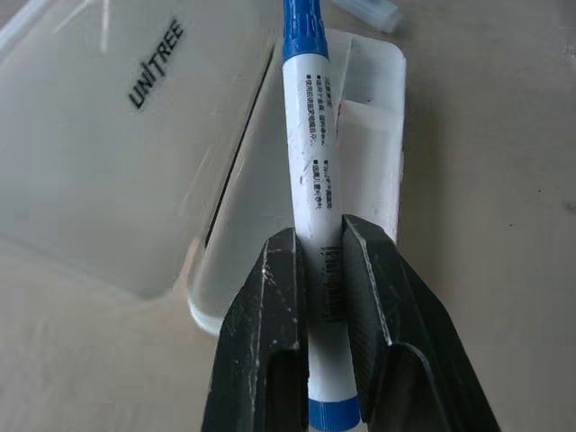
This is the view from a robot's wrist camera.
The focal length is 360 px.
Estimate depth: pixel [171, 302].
Estimated at 151 mm.
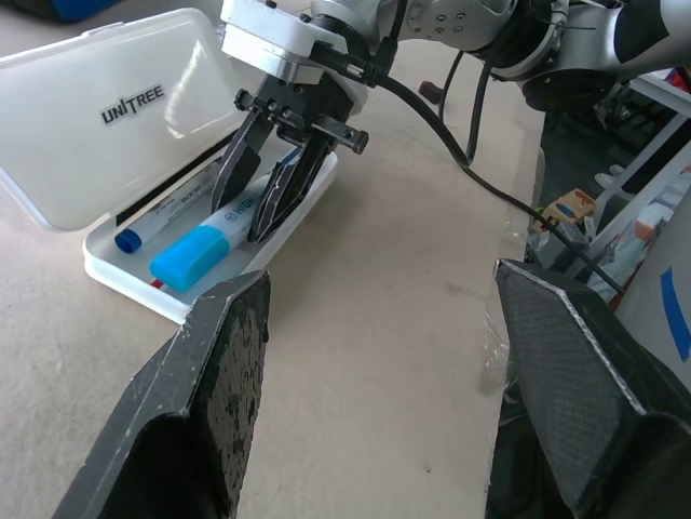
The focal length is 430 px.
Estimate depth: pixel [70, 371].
Estimated at 196 mm.
